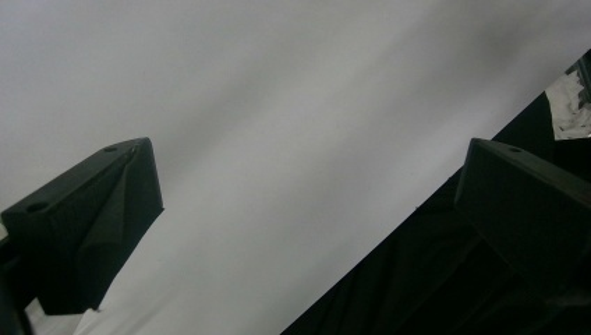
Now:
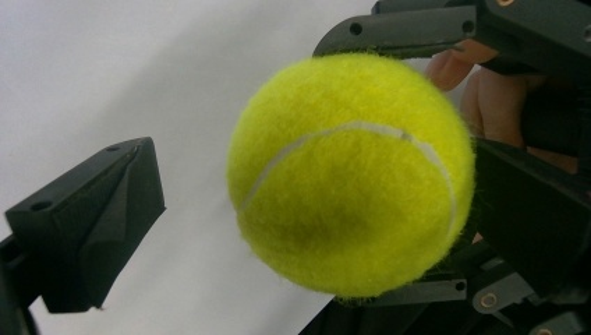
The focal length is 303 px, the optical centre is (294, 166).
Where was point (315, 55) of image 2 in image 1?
moved
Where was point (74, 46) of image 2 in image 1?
out of view
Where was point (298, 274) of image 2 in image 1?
moved
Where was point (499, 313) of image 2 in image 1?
moved
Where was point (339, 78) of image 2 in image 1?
moved
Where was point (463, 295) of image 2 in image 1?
moved
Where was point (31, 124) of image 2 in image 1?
[159, 49]
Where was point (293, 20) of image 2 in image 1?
out of view
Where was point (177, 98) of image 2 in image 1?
[273, 44]
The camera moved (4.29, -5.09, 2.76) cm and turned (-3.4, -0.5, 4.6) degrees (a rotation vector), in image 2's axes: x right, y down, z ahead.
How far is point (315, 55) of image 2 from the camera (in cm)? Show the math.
Match in image 1: it moved, so can't triangulate
Estimated depth ≈ 7.2 cm
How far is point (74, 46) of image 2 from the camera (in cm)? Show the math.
Match in image 1: out of view, so can't triangulate
Estimated depth ≈ 13.8 cm
